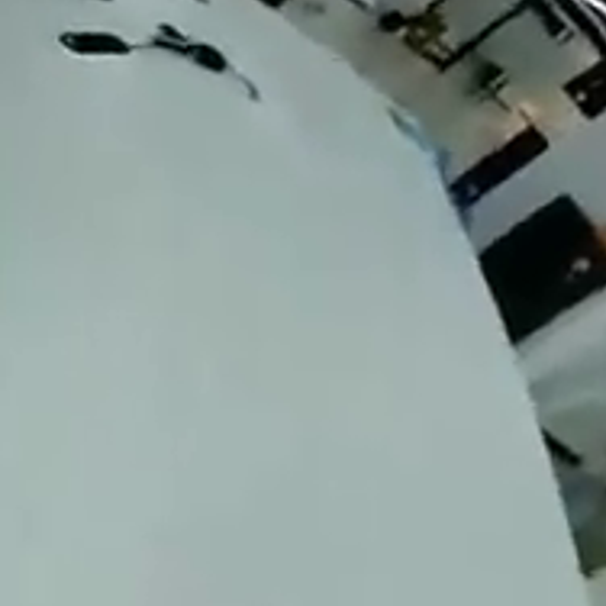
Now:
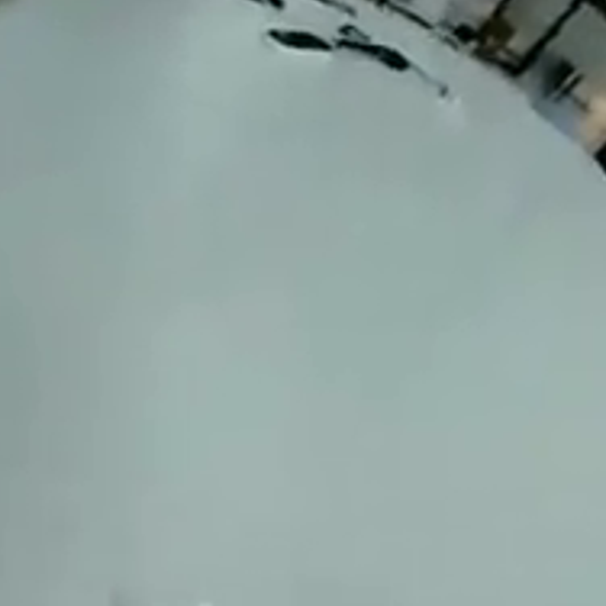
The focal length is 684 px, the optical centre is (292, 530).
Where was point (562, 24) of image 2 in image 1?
[499, 26]
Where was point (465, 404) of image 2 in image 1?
[48, 442]
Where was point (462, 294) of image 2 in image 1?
[111, 326]
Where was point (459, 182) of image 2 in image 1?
[195, 198]
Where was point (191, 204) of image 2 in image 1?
out of view
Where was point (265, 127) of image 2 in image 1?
out of view
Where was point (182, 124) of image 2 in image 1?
out of view
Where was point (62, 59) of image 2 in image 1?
out of view
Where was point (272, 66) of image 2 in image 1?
[40, 73]
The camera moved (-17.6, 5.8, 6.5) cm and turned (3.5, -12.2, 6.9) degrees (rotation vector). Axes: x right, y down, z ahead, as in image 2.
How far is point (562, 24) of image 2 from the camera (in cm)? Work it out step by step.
Same point in image 1: (499, 26)
Lens distortion: too large to triangulate
Estimated depth ≈ 486.8 cm
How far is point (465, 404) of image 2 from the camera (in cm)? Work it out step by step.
Same point in image 1: (48, 442)
Lens distortion: too large to triangulate
Estimated depth ≈ 39.4 cm
